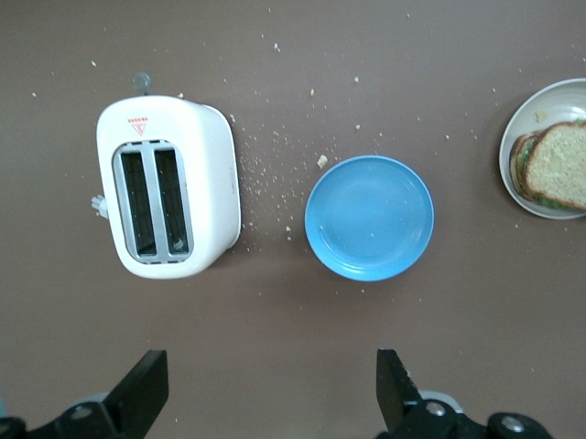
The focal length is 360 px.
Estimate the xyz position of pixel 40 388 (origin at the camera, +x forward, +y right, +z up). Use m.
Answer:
(0.686, -0.498, -0.322)

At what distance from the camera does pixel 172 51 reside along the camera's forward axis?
1.770 ft

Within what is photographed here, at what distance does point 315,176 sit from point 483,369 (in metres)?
0.447

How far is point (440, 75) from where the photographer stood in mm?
522

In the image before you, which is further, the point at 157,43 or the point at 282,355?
the point at 282,355

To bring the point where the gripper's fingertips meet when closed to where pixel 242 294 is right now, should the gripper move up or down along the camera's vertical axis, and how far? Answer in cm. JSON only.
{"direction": "down", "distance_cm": 6.0}

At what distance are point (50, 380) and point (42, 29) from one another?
2.053 ft

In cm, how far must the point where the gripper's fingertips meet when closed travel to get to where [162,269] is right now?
31.5

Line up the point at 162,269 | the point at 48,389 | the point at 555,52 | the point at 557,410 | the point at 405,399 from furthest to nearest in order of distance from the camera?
1. the point at 48,389
2. the point at 557,410
3. the point at 555,52
4. the point at 162,269
5. the point at 405,399

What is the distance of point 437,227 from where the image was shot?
56.9cm

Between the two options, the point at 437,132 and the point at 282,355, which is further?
the point at 282,355

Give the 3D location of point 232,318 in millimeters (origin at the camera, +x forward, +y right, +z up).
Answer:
(627, -114, -169)

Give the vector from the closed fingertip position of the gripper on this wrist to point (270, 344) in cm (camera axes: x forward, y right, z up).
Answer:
(46.8, -3.6, -15.4)

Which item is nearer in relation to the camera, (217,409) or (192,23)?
(192,23)

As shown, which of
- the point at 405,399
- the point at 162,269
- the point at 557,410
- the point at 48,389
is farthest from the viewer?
the point at 48,389

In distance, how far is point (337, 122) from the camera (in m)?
0.545

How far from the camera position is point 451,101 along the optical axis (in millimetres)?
528

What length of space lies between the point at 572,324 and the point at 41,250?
3.021ft

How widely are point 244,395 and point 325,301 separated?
9.60 inches

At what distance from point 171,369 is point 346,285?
363 millimetres

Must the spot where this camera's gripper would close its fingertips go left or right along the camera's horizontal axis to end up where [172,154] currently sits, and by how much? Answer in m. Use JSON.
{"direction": "left", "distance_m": 0.139}

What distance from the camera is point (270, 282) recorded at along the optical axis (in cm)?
60.8

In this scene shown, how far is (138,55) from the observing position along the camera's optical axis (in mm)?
543

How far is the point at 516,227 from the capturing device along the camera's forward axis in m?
0.560

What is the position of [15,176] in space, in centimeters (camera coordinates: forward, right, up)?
(59.7, -47.8, 7.9)

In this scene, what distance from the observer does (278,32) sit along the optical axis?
1.720 feet

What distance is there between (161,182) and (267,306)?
0.293 metres
